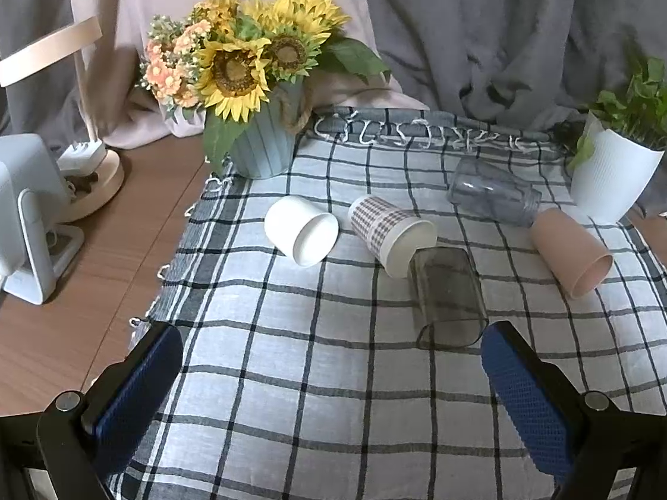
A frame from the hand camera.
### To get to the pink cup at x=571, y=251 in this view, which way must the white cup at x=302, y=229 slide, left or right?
right

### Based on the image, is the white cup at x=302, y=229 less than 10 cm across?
yes

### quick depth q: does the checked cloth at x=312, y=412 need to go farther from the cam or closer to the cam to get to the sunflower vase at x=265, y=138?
farther

